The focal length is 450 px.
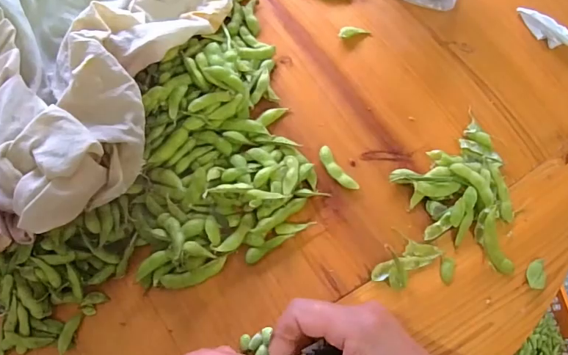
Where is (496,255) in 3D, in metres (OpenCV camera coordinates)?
(0.183, 0.062, 0.352)

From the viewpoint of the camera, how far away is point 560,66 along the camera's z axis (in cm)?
42.5

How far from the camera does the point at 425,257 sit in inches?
14.21

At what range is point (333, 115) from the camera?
414 millimetres

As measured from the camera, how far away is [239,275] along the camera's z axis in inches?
14.27

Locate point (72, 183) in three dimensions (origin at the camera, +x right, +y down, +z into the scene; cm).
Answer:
(-14.8, 0.2, 29.3)

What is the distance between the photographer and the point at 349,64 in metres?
0.435

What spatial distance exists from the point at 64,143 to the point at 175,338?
0.181 m

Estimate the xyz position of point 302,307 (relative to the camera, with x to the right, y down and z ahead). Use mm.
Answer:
(12, 79, 268)

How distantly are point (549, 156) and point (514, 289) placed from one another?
13.9 cm

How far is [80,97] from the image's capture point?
0.316 m

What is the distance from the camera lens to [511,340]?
33.7 centimetres

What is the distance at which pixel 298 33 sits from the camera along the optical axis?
0.456m

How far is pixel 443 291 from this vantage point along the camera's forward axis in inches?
13.86
